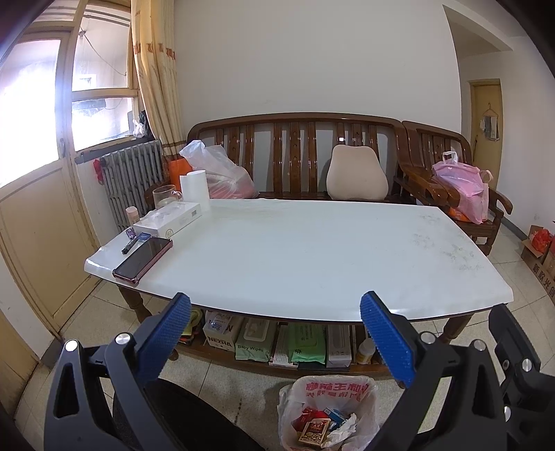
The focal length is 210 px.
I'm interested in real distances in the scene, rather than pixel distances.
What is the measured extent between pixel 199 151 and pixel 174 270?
0.926m

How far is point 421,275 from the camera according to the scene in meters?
0.333

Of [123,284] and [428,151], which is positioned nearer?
[123,284]

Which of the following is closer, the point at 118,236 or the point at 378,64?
the point at 118,236

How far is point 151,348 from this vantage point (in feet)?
0.214

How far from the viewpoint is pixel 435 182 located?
0.913 metres

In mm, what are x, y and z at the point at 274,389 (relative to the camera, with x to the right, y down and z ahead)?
(-3, 546, 605)

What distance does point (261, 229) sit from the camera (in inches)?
21.38

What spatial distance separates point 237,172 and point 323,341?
1034 millimetres

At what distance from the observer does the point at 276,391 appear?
0.594m

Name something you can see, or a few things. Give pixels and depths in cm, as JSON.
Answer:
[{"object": "wooden bench", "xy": [295, 132], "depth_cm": 140.6}, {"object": "white table", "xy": [312, 250], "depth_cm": 44.3}]

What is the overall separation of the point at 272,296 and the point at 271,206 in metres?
0.392

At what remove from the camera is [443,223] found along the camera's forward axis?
50.5 centimetres

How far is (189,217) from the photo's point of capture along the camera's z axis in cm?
59.2

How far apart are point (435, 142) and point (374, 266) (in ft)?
5.209

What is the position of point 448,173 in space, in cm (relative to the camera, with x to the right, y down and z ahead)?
(105.6, -36.5, 94.1)

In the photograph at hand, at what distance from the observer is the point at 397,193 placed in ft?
4.646
